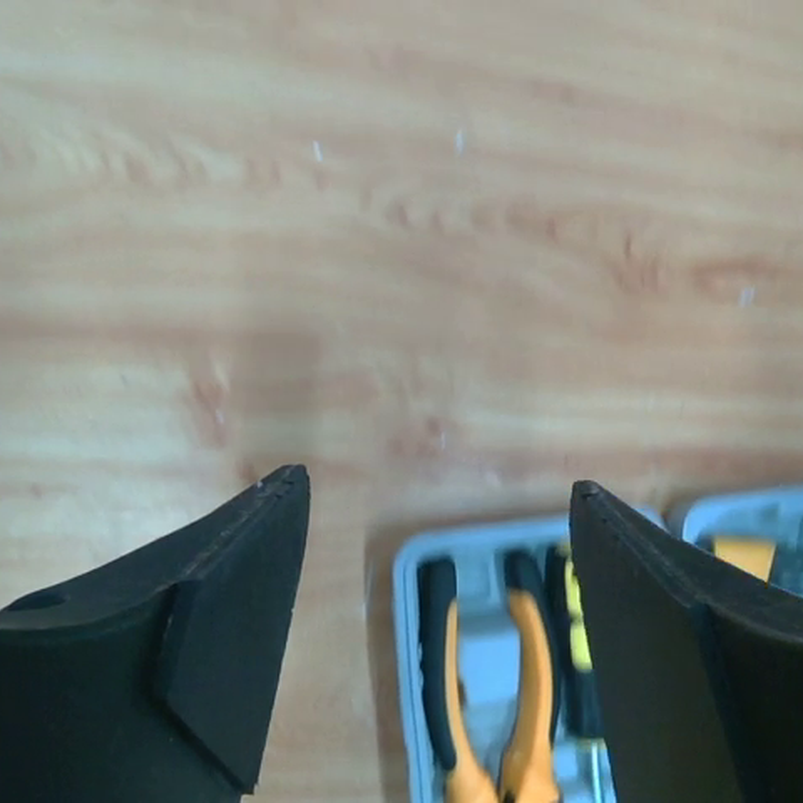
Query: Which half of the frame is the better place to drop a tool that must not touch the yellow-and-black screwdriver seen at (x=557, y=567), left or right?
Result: Left
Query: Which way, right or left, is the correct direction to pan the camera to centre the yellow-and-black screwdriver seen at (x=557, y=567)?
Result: Right
